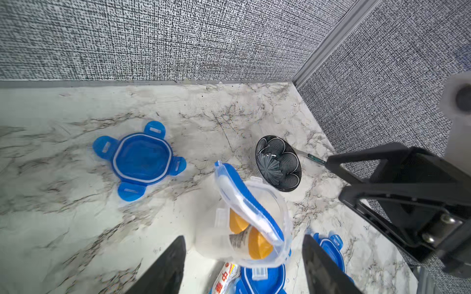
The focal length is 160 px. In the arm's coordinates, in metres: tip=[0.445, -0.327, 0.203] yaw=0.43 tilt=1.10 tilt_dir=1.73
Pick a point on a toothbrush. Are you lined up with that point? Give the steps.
Toothbrush: at (244, 201)
Spot straight below the gripper: (180, 253)
Offset right in the image ≈ 0.021 m
Offset up in the image ≈ 0.033 m
Image right, in the arm's axes = (cos(yaw), sin(yaw)) = (cos(0.43), sin(0.43)) = (0.909, 0.417)
Image up, in the arm's axes = (-sin(yaw), cos(yaw)) = (-0.417, 0.909)
Move = offset right × image right + offset up × image up = 0.021 × (0.909, 0.417) + 0.033 × (-0.417, 0.909) = (0.005, 0.039) m
Goal = tip + move = (0.445, -0.327) + (0.005, 0.039) = (0.450, -0.288) m
Distance to move = √(0.005² + 0.039²) = 0.039 m
Lined up (within 0.02 m)? 0.039 ≥ 0.02, so no
